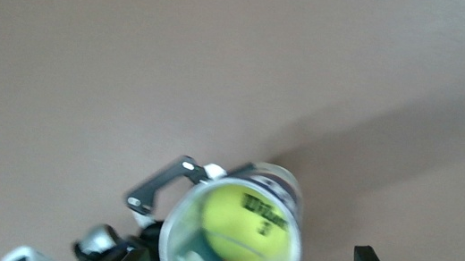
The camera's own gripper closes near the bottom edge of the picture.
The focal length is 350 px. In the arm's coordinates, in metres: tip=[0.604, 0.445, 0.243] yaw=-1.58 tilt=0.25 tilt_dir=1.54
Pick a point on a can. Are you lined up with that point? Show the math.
Can: at (224, 256)
Where the gripper would land: (276, 217)
Offset right in the image ≈ -0.034 m
Offset up in the image ≈ -0.027 m
Image right, in the arm's axes = (cos(yaw), sin(yaw)) = (cos(-1.58), sin(-1.58)) = (-0.009, -1.000)
Image up, in the arm's axes = (-sin(yaw), cos(yaw)) = (1.000, -0.009)
Move = offset right × image right + offset up × image up = -0.034 × (-0.009, -1.000) + (-0.027) × (1.000, -0.009) = (-0.027, 0.034) m
Goal = tip + move = (0.604, 0.445) + (-0.027, 0.034) = (0.577, 0.479) m
Distance to move = √((-0.027)² + 0.034²) = 0.043 m
Lined up (within 0.02 m)? 0.043 ≥ 0.02, so no
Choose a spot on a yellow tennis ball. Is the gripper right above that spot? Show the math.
Yellow tennis ball: at (245, 223)
Where the gripper would land: (276, 217)
Offset right in the image ≈ -0.020 m
Offset up in the image ≈ -0.005 m
Image right, in the arm's axes = (cos(yaw), sin(yaw)) = (cos(-1.58), sin(-1.58)) = (-0.009, -1.000)
Image up, in the arm's axes = (-sin(yaw), cos(yaw)) = (1.000, -0.009)
Move = offset right × image right + offset up × image up = -0.020 × (-0.009, -1.000) + (-0.005) × (1.000, -0.009) = (-0.005, 0.020) m
Goal = tip + move = (0.604, 0.445) + (-0.005, 0.020) = (0.599, 0.465) m
Distance to move = √((-0.005)² + 0.020²) = 0.021 m
Lined up (within 0.02 m)? 0.021 ≥ 0.02, so no
